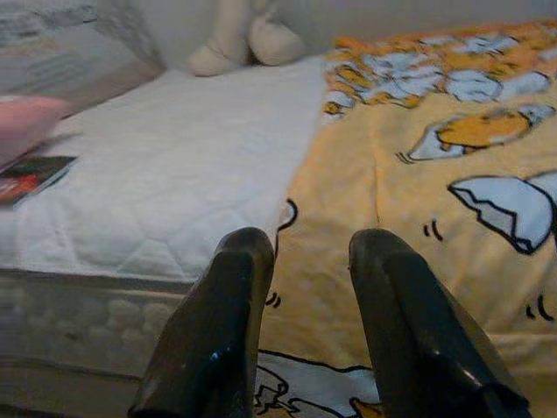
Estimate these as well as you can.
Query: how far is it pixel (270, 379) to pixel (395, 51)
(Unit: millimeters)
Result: 1096 millimeters
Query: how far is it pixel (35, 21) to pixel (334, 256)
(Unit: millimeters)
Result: 1285 millimeters
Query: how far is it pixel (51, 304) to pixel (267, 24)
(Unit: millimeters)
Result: 1156 millimeters
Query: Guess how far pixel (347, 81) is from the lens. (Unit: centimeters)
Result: 83.4 centimeters
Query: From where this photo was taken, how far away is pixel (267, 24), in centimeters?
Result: 130.3 centimeters
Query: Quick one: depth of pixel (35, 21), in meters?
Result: 1.131 meters
